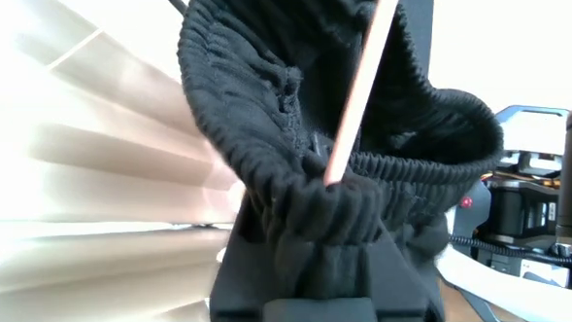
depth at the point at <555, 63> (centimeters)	115
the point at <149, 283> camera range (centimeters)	87
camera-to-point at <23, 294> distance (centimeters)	57
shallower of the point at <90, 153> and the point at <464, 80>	point at <90, 153>
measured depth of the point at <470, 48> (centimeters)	122
